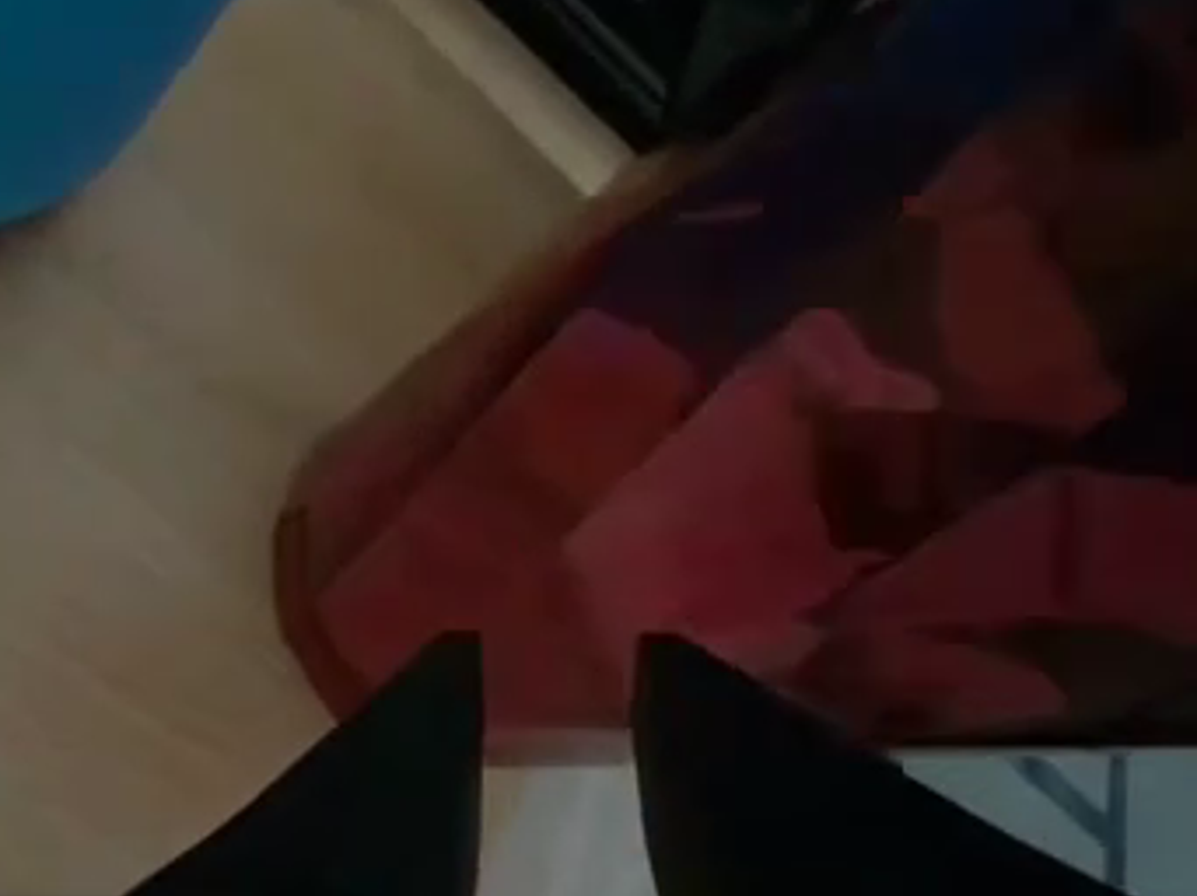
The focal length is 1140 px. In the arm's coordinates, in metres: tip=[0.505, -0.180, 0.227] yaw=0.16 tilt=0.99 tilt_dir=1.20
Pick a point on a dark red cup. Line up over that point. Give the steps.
Dark red cup: at (1016, 386)
Going straight down, the gripper lands at: (193, 822)
Offset right in the picture ≈ 0.011 m
Offset up in the picture ≈ 0.017 m
Picture right, in the arm's axes = (cos(yaw), sin(yaw)) = (cos(0.16), sin(0.16)) = (0.987, 0.159)
Picture up, in the arm's axes = (-sin(yaw), cos(yaw)) = (-0.159, 0.987)
Move = offset right · picture right + offset up · picture up = 0.011 · (0.987, 0.159) + 0.017 · (-0.159, 0.987) = (0.008, 0.019) m
Goal = tip + move = (0.505, -0.180) + (0.008, 0.019) = (0.513, -0.161) m
Length of the move = √(0.008² + 0.019²) = 0.021 m
Lined up before moving (within 0.02 m)? 0.021 ≥ 0.02, so no
